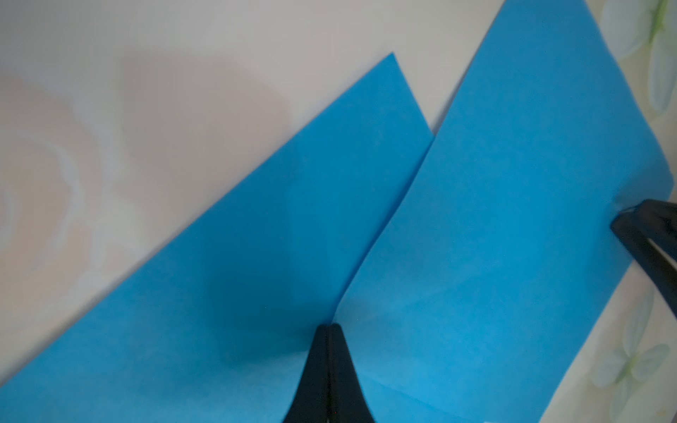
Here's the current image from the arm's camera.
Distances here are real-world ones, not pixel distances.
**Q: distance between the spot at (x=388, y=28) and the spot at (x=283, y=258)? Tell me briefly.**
Close to 8.1 centimetres.

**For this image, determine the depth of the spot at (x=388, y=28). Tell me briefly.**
It's roughly 8.0 centimetres from the lens.

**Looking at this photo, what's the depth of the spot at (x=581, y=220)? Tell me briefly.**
The depth is 13.2 centimetres.

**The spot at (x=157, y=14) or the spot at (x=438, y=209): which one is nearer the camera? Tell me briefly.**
It's the spot at (x=157, y=14).

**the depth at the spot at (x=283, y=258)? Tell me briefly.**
About 8.1 centimetres.

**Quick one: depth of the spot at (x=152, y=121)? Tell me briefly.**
It's 6.5 centimetres away.

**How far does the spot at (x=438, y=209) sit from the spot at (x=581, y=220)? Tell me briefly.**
About 10.1 centimetres apart.

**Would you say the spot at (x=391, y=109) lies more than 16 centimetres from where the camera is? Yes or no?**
No

